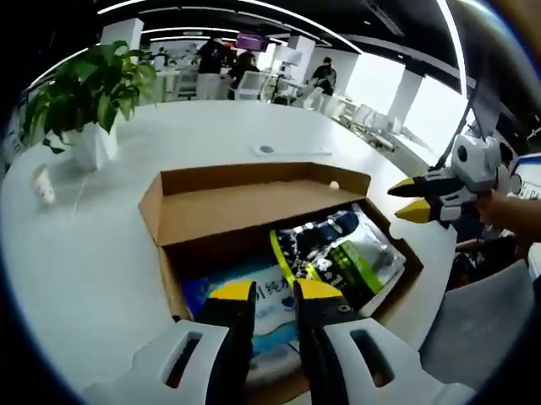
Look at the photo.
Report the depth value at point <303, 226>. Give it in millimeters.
Point <303, 226> sits about 204 mm away.
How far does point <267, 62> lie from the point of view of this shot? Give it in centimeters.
The camera is 414.5 cm from point <267, 62>.
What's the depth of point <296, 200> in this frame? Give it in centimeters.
Somewhere near 24.8 cm.
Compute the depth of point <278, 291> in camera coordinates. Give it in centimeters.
The camera is 18.6 cm from point <278, 291>.
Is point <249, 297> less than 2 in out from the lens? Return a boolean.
False
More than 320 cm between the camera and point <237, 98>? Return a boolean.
False
